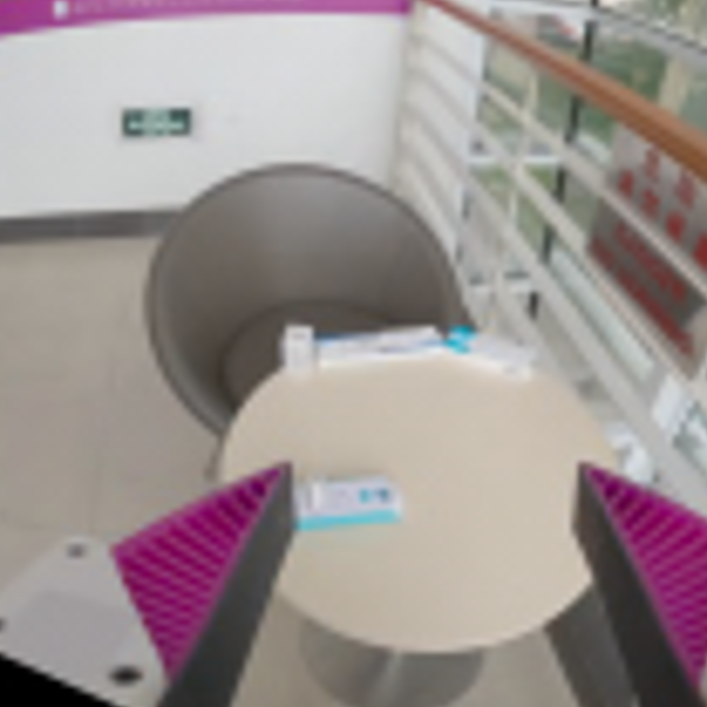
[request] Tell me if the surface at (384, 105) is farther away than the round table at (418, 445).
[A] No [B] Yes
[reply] [B] Yes
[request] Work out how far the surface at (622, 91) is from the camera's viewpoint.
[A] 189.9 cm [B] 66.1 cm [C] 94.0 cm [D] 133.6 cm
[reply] [C] 94.0 cm
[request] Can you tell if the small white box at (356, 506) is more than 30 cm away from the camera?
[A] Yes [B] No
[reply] [A] Yes
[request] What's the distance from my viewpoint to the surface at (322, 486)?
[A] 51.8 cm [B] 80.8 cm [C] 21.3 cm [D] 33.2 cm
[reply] [B] 80.8 cm
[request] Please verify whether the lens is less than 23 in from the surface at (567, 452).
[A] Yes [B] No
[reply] [B] No
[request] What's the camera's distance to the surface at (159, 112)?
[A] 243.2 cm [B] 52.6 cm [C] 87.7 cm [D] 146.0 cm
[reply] [A] 243.2 cm
